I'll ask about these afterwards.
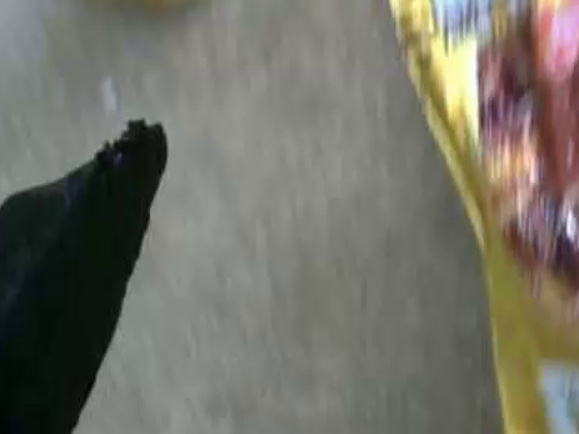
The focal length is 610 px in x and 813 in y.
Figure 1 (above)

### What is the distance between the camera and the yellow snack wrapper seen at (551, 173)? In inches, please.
The camera is 7.2 inches from the yellow snack wrapper seen at (551, 173).

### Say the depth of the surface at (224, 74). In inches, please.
The depth is 10.2 inches.

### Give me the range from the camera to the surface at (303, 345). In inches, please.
About 8.6 inches.

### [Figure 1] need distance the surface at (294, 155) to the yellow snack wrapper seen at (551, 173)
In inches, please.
Estimated: 3.8 inches.

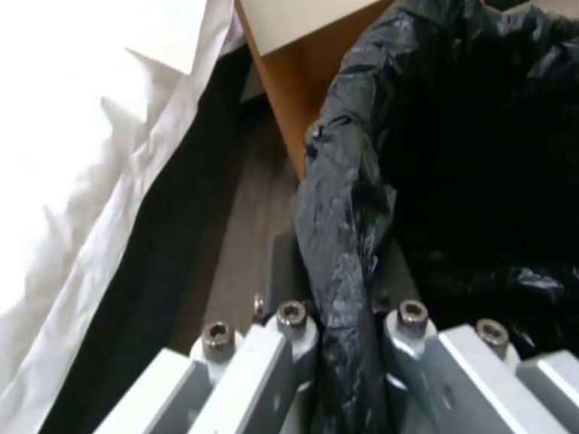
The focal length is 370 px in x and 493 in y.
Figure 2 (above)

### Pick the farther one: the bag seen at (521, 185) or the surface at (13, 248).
The surface at (13, 248) is deeper.

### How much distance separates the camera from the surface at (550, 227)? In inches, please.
Around 8.1 inches.

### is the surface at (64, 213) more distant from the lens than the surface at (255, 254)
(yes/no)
No.

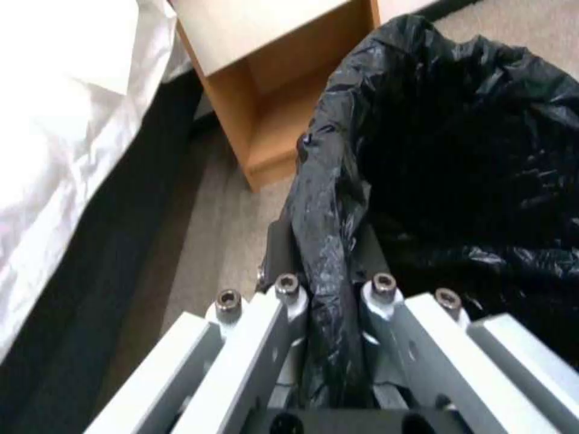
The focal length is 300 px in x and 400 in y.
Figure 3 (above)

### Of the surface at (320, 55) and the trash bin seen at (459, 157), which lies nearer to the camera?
The trash bin seen at (459, 157).

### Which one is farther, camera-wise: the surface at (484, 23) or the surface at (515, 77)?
The surface at (484, 23) is the farther one.

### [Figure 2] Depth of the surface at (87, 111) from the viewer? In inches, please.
It's 14.3 inches away.

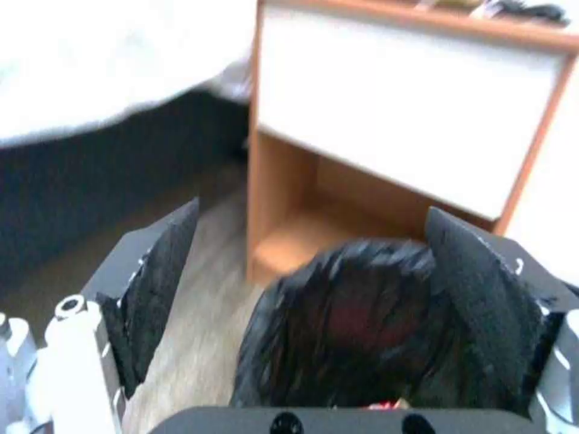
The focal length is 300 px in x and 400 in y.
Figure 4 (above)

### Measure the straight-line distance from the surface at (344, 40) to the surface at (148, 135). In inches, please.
Straight line: 11.8 inches.

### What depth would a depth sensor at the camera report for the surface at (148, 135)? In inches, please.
Maybe 17.1 inches.

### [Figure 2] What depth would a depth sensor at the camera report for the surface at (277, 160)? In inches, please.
39.6 inches.

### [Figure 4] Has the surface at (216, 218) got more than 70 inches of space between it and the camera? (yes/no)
No.

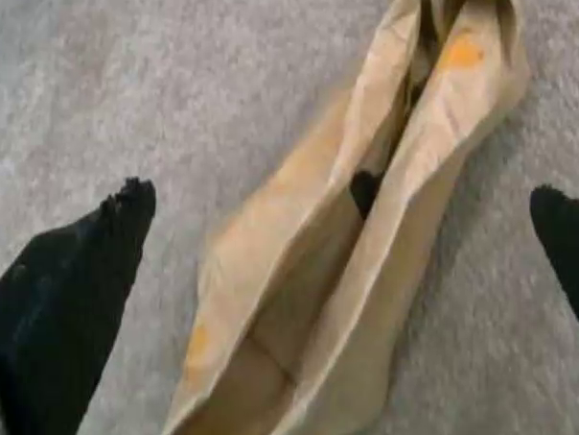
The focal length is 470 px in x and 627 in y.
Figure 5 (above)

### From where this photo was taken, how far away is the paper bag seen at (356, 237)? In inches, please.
Its depth is about 6.1 inches.

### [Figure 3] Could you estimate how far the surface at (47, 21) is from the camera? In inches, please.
13.5 inches from the camera.

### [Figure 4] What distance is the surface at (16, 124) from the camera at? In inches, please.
10.4 inches or so.

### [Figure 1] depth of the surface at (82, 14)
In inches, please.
I'd estimate 11.6 inches.

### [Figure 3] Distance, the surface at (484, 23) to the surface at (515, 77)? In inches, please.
They're about 35.7 inches apart.

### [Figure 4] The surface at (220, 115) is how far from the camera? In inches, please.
Estimated at 22.5 inches.

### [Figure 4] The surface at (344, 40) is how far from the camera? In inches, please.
I'd say 15.2 inches.

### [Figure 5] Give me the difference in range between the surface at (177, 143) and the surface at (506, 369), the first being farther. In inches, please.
Something like 2.8 inches.

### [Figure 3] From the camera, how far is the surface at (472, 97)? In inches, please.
Estimated at 6.7 inches.

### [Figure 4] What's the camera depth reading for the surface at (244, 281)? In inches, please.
I'd say 24.8 inches.

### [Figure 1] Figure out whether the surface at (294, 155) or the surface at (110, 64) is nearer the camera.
Pretty sure it's the surface at (294, 155).

